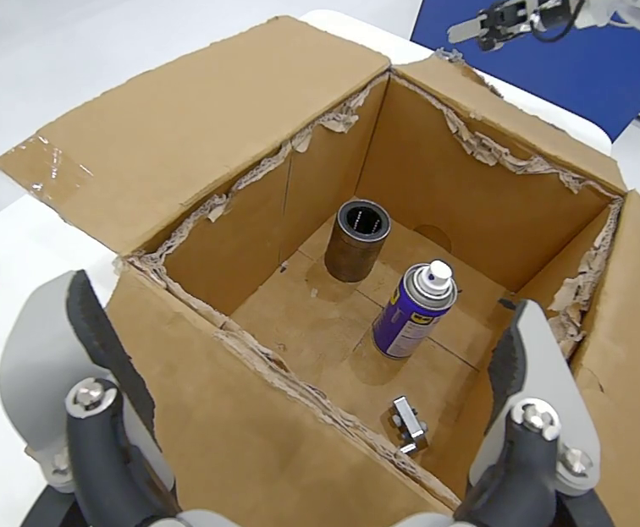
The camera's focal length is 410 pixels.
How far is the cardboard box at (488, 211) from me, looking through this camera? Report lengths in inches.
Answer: 16.0 in or so.
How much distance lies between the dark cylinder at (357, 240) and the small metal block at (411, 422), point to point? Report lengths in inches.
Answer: About 6.3 in apart.
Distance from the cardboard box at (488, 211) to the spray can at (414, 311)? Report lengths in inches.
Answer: Close to 6.2 in.
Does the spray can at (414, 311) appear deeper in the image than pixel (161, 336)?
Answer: yes
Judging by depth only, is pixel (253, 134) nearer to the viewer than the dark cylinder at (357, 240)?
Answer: yes
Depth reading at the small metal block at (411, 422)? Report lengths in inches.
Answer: 12.6 in or so.
